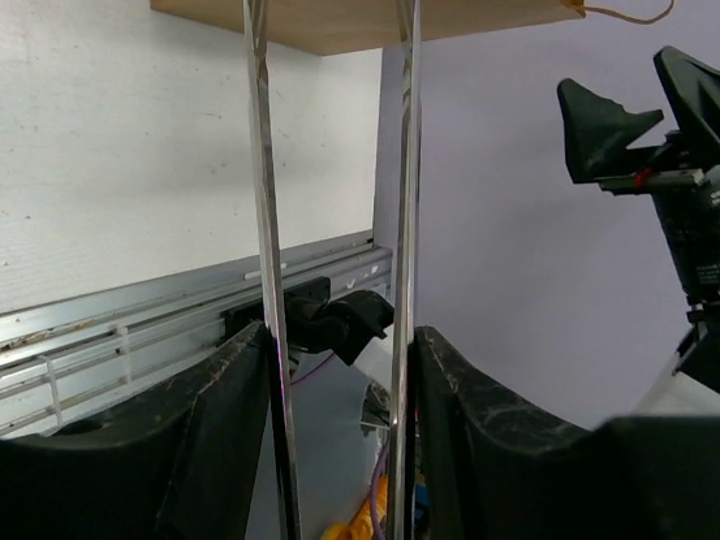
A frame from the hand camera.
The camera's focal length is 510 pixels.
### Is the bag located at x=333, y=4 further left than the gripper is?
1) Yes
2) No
1

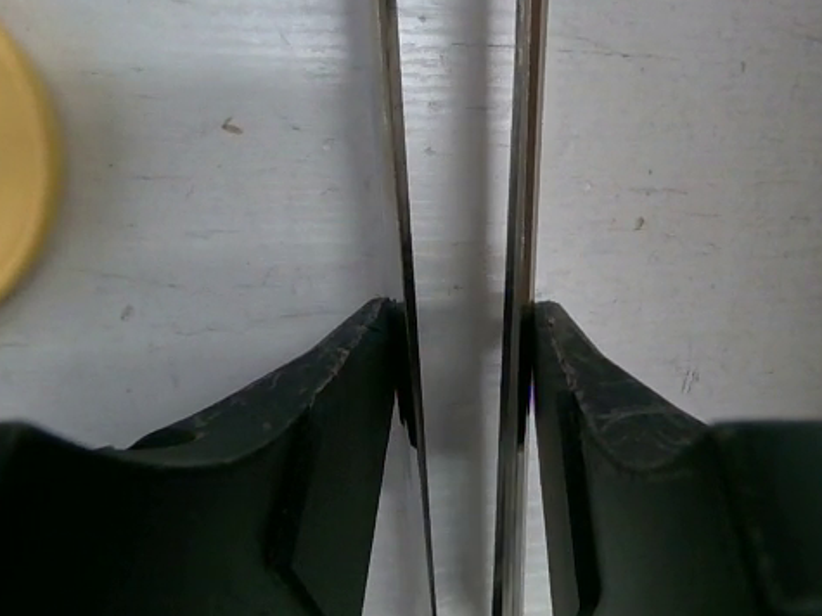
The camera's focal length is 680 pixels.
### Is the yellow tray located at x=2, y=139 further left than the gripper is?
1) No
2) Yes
2

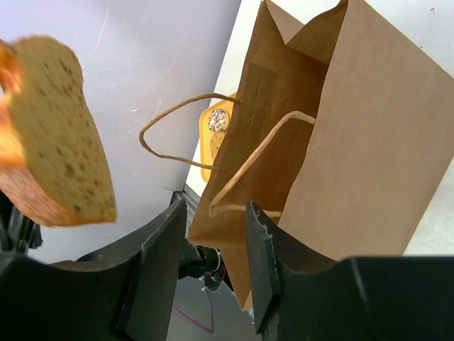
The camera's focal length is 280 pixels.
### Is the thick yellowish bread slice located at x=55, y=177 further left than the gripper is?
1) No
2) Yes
2

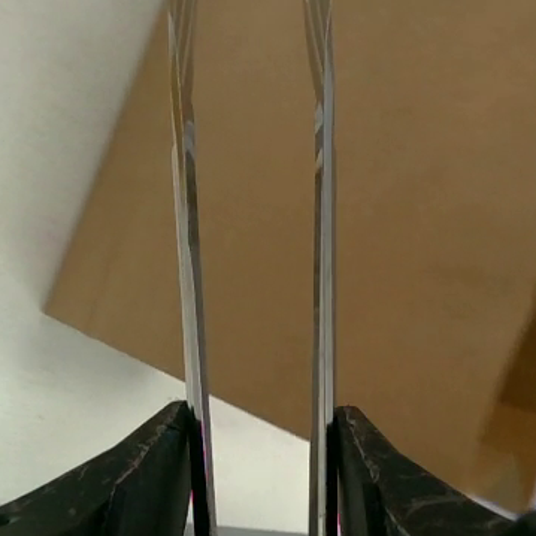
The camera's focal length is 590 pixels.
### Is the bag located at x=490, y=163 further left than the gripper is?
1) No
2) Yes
1

